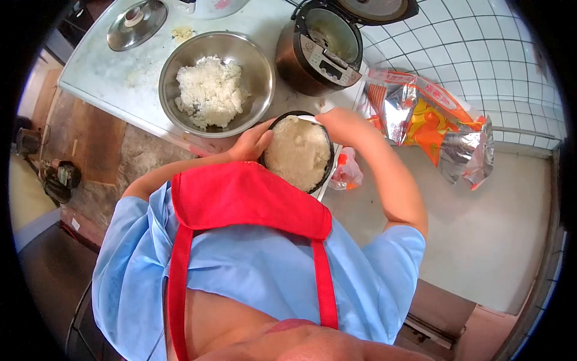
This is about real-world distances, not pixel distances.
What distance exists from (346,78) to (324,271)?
42.6 cm

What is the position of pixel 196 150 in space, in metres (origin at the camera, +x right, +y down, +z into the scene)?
(-0.243, -0.087, 0.431)

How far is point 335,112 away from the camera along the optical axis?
298mm

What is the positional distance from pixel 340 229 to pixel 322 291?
9.7 cm

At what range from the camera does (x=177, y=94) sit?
0.351m

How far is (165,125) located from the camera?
389mm

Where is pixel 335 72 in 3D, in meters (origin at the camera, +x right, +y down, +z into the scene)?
(0.108, -0.265, 0.373)

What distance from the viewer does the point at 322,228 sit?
230mm

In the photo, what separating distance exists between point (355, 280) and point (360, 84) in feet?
2.386

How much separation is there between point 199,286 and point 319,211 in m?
0.183

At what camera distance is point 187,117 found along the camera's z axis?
38.4cm

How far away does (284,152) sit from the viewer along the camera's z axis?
0.424 metres

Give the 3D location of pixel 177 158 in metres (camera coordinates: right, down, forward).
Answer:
(-0.771, -0.171, 1.084)

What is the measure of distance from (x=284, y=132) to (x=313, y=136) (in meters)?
0.079

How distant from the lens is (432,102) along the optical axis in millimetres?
431

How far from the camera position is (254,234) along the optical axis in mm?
193

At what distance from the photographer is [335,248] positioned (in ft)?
0.721
